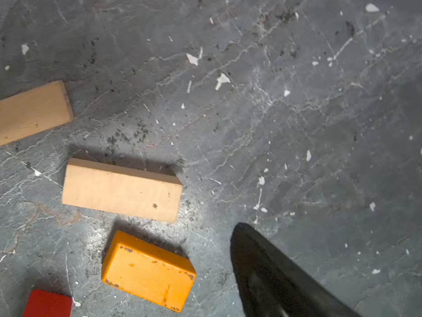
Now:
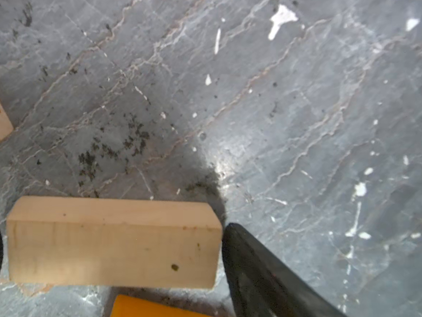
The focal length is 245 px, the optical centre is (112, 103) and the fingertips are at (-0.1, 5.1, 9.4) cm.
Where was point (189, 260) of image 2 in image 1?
[163, 203]
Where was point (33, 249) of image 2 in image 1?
[78, 184]
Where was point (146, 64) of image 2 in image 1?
[151, 92]
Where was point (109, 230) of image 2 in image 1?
[122, 178]
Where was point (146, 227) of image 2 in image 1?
[142, 179]
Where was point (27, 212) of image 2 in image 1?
[77, 163]
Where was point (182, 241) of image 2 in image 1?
[160, 190]
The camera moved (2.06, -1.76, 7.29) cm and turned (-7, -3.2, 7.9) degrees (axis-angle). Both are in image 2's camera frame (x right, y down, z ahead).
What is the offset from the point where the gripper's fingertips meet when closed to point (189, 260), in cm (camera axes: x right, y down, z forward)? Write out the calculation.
Match in image 1: (163, 203)
Lens distortion: small
Corrected for the turn = (163, 203) rotated by (7, 3.2, -7.9) degrees = (186, 162)
Disparity in y = 162 − 260 = -98 px
Pixels from centre = 162 − 103 = 59 px
Depth = (focal length × move down − pixels from centre × move ahead) ÷ disparity = (245 × (-1.76) − 59 × 7.29) ÷ (-98) = (-431.2 − 430.11) ÷ (-98) = -861.31 ÷ (-98) = 8.8 cm
Right of the camera ≈ 2.8 cm
Down from the camera ≈ 5.3 cm
From the fingertips = (right, down, depth) − fingertips = (2.8, 5.3, 8.8) − (-0.1, 5.1, 9.4) = (2.9, 0.2, -0.6) cm
Is that point where the fingertips would close? maybe
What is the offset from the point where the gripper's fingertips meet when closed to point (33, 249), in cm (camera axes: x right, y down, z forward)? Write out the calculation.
Match in image 1: (78, 184)
Lens distortion: small
Corrected for the turn = (78, 184) rotated by (7, 3.2, -7.9) degrees = (102, 154)
Disparity in y = 154 − 249 = -95 px
Pixels from centre = 154 − 103 = 51 px
Depth = (focal length × move down − pixels from centre × move ahead) ÷ disparity = (245 × (-1.76) − 51 × 7.29) ÷ (-95) = (-431.2 − 371.79) ÷ (-95) = -802.99 ÷ (-95) = 8.5 cm
Right of the camera ≈ -2.7 cm
Down from the camera ≈ 4.7 cm
From the fingertips = (right, down, depth) − fingertips = (-2.7, 4.7, 8.5) − (-0.1, 5.1, 9.4) = (-2.6, -0.4, -0.9) cm
Is that point where the fingertips would close? maybe
